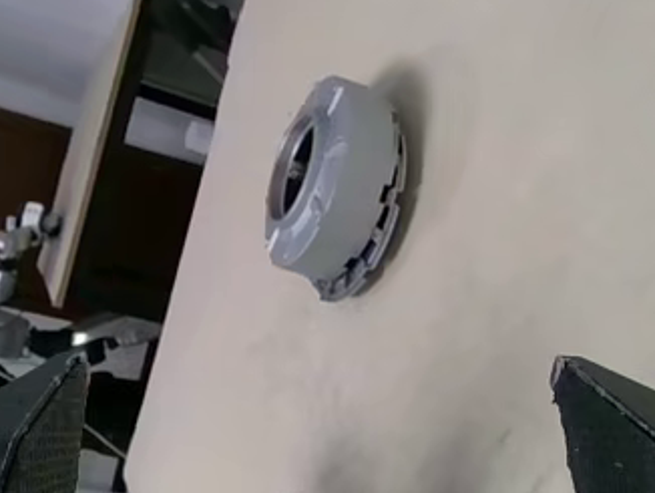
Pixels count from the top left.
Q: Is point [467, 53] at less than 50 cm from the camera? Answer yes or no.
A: yes
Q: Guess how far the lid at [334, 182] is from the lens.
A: 33.6 cm
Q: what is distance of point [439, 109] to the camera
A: 33.6 cm
